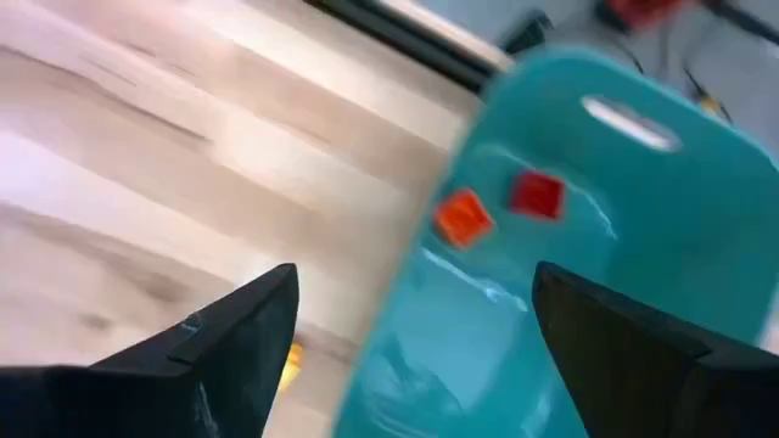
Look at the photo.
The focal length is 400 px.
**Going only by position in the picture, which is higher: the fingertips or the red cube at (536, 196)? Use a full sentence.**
In the picture, the red cube at (536, 196) appears higher than the fingertips.

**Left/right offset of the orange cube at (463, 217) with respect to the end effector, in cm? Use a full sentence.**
Compared with the fingertips, the orange cube at (463, 217) sits off to the side by 4.4 cm right.

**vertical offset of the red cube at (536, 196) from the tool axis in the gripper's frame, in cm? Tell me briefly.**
Go 3.5 cm down.

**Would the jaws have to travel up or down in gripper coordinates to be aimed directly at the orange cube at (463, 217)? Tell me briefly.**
Shift down.

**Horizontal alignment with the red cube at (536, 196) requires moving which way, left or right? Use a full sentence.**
The side of the gripper that the red cube at (536, 196) is on is the right.

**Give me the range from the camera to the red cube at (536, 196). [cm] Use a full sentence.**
From where the picture was taken, the red cube at (536, 196) is about 29.7 cm away.

